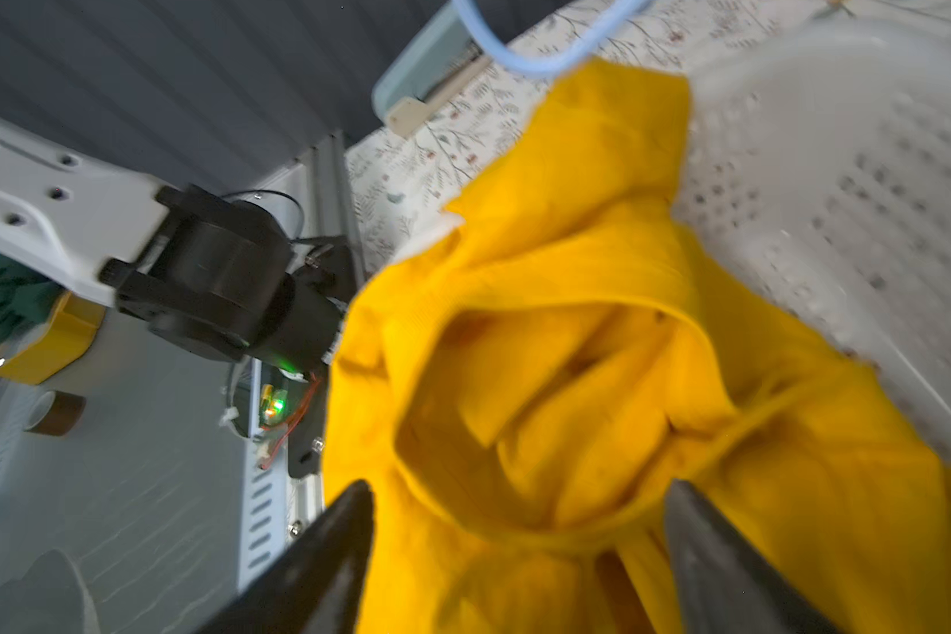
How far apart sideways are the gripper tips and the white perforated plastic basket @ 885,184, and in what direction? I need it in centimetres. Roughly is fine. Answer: 17 cm right.
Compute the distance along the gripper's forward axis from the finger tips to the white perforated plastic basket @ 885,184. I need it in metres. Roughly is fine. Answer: Approximately 0.12 m.
